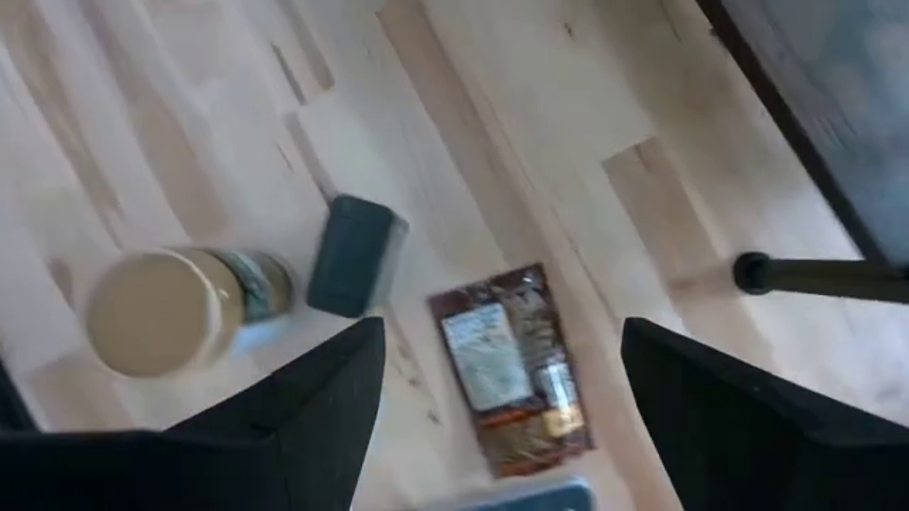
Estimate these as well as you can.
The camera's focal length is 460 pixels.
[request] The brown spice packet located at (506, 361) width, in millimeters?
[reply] roughly 73mm
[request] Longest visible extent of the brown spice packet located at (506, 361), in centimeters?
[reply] roughly 13.0cm
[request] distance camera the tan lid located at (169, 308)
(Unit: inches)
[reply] roughly 7.6in
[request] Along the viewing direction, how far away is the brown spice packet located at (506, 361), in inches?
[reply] roughly 12.2in
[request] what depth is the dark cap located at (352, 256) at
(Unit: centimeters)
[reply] roughly 22.4cm
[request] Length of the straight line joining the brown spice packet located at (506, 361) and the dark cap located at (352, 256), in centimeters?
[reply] roughly 13.7cm
